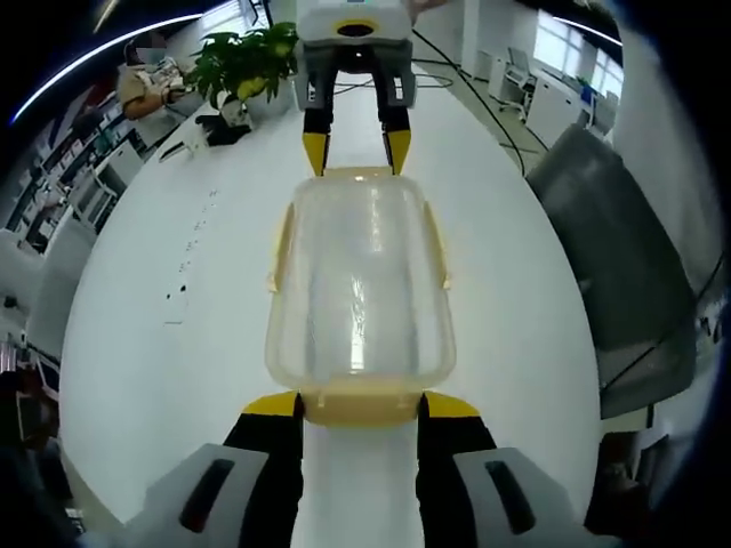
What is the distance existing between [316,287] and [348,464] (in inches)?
6.80

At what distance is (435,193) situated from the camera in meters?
0.330

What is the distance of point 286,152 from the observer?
1.364 feet

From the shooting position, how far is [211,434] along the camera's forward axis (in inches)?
7.71

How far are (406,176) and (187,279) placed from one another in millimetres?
372

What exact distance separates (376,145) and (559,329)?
42.3 centimetres

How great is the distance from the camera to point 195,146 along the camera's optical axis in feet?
1.487

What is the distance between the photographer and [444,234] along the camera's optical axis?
0.965 ft

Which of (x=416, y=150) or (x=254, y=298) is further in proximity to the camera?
(x=416, y=150)

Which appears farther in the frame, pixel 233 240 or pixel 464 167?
pixel 464 167

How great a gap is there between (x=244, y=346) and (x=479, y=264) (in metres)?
0.292

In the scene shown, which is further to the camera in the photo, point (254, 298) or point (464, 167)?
point (464, 167)

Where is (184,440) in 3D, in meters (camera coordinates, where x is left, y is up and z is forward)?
(0.218, -0.194, 0.189)

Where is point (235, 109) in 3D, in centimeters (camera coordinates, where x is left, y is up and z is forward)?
(35.7, 49.5, 48.6)

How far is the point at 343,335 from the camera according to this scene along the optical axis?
7.57 inches

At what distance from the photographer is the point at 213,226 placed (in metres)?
0.337

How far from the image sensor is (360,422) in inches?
4.29
